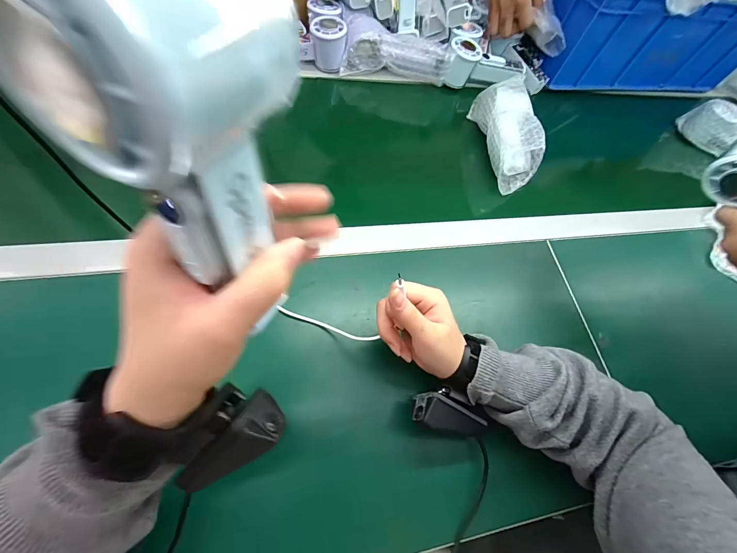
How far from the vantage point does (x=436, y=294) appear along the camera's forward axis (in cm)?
28.8

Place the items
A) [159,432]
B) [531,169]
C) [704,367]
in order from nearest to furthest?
[159,432] → [704,367] → [531,169]

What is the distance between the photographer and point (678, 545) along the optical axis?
21.3 cm

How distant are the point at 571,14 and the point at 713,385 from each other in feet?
2.01

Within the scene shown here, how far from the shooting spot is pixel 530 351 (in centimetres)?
33.4

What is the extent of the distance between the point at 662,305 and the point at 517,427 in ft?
0.96

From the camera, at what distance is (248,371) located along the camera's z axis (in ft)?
1.07

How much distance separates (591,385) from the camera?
0.29 m

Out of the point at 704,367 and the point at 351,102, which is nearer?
the point at 704,367

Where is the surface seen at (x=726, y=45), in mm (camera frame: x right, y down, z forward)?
(721, -466, 652)

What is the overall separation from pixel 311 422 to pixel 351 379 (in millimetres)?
58

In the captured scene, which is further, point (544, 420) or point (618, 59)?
point (618, 59)

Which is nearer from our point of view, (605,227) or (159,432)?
(159,432)

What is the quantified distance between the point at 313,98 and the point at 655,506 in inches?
36.86

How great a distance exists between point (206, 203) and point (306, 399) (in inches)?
10.78

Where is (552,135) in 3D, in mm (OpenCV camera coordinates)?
(456, -350, 806)

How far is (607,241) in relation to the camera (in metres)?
0.49

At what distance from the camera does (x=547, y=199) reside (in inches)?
37.00

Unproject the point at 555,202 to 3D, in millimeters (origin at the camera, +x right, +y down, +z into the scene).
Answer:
(538, -213, 932)

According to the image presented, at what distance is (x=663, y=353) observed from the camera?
0.43m

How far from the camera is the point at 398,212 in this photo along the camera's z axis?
95.9 centimetres

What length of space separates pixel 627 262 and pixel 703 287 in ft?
0.32

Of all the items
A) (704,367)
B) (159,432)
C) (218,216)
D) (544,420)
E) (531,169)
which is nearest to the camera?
(218,216)
